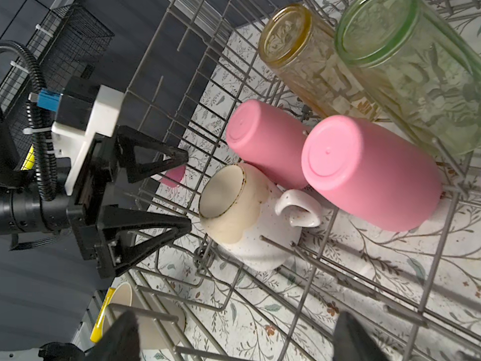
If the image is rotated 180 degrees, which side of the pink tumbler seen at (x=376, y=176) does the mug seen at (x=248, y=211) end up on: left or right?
right

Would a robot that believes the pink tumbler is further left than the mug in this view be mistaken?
yes

